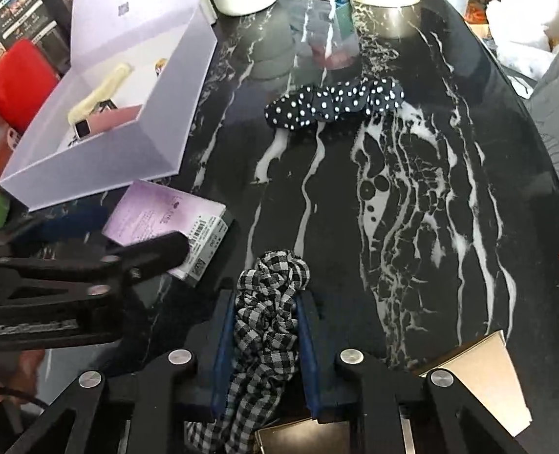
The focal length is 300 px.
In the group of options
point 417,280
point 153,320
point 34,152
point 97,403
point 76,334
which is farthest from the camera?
point 34,152

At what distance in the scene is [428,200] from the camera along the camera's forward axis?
0.526 ft

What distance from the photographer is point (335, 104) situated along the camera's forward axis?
7.49 inches

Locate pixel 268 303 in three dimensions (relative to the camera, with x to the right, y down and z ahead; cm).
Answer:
(-0.4, 2.9, 11.2)

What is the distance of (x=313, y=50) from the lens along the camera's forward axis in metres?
0.261

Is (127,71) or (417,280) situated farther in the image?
(127,71)

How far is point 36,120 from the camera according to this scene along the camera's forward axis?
267mm

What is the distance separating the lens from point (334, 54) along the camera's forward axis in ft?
0.819

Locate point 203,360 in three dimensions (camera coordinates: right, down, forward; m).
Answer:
(-0.021, 0.038, 0.077)

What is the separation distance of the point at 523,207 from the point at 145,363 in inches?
9.80

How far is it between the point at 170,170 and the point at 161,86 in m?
0.067

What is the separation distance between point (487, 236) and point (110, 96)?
421 mm

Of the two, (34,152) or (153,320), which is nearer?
(153,320)

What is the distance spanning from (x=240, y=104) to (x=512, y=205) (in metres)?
0.223

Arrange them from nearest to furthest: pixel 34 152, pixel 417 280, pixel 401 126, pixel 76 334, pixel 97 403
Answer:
pixel 97 403
pixel 76 334
pixel 417 280
pixel 401 126
pixel 34 152

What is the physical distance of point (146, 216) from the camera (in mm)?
184

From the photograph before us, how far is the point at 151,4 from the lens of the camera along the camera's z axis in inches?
10.97

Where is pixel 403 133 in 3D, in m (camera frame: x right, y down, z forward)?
(0.086, -0.064, 0.187)

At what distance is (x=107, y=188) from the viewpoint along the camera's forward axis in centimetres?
23.4

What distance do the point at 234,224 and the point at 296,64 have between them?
17.3cm

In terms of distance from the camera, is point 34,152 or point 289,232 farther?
point 34,152

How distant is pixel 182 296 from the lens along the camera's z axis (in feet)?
0.558

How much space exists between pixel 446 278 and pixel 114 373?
0.666 ft
